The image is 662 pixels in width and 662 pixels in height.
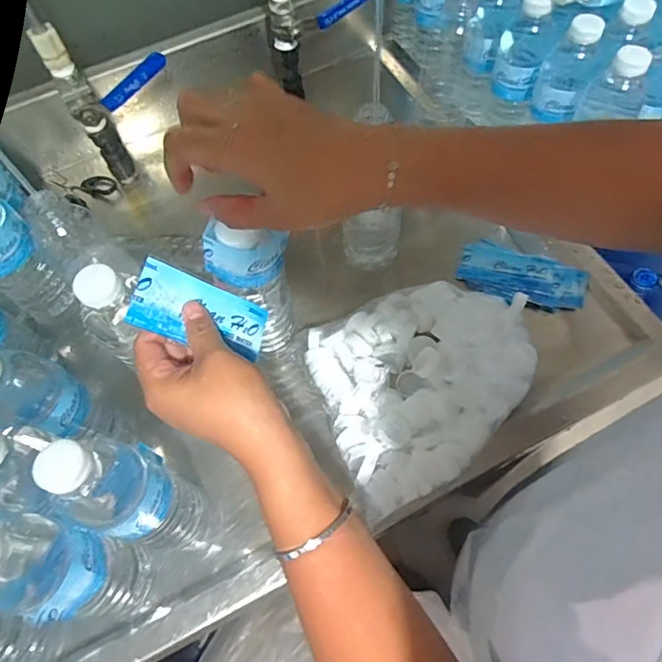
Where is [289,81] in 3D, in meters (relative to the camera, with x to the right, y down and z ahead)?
(-0.054, -0.325, 0.657)

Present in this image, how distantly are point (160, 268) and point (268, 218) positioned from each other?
0.085m

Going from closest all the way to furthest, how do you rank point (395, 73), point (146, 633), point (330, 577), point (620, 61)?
point (330, 577) → point (146, 633) → point (620, 61) → point (395, 73)

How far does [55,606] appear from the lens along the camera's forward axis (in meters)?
0.331

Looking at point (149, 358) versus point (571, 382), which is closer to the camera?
point (149, 358)

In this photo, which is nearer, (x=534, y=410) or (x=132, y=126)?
(x=534, y=410)

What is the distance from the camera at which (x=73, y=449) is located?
0.308 m

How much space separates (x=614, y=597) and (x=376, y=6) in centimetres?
77.6

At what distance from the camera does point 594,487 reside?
0.918ft

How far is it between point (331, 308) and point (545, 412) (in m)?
0.250

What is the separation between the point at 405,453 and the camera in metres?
0.463

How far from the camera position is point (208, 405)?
29.9 cm

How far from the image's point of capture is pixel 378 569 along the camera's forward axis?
12.01 inches

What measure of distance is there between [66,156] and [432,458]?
0.617 m

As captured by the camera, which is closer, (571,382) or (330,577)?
(330,577)

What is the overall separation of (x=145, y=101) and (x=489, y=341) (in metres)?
0.541

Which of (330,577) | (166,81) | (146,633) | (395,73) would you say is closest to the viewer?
(330,577)

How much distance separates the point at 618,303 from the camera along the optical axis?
0.536 metres

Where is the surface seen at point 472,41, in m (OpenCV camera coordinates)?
(0.170, -0.346, 0.602)

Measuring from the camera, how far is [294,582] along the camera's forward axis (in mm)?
297

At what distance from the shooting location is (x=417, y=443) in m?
0.460

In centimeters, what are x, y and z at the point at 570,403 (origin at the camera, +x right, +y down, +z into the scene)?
(24.1, 7.3, 50.7)

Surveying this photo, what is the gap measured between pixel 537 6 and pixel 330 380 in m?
0.446
